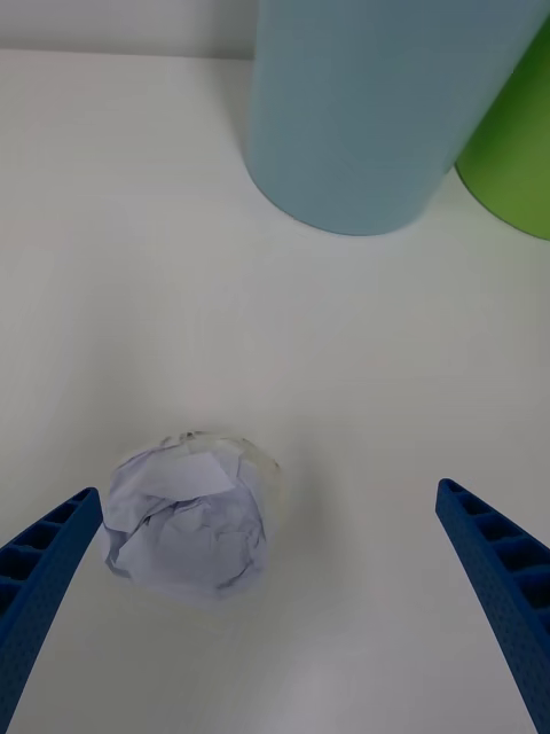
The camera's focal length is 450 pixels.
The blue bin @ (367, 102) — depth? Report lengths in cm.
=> I'd say 23 centimeters.
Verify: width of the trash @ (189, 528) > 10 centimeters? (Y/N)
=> N
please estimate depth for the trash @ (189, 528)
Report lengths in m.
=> Looks like 0.16 meters.
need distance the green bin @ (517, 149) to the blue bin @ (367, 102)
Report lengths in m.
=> They're about 0.15 meters apart.
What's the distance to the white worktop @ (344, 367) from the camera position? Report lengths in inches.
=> The camera is 11 inches from the white worktop @ (344, 367).
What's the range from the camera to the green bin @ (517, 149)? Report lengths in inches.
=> I'd say 12 inches.
